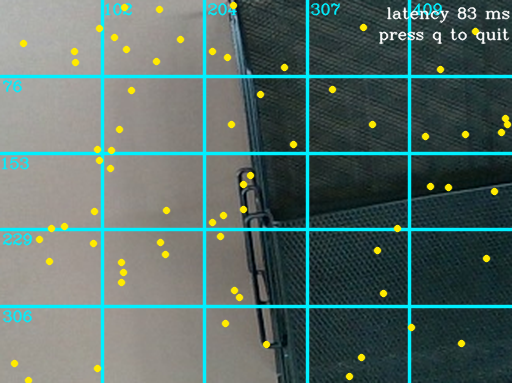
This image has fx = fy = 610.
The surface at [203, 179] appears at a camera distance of 19.6 inches.
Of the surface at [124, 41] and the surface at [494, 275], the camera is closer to the surface at [124, 41].
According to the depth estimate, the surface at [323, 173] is 19.9 inches from the camera.
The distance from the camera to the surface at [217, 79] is 19.0 inches.
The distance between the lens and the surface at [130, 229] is 19.7 inches.
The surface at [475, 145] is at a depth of 20.3 inches.
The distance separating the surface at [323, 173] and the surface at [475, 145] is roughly 4.9 inches.
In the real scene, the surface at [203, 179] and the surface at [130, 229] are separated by 2.9 inches, point to point.
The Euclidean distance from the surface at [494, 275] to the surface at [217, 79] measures 11.2 inches.
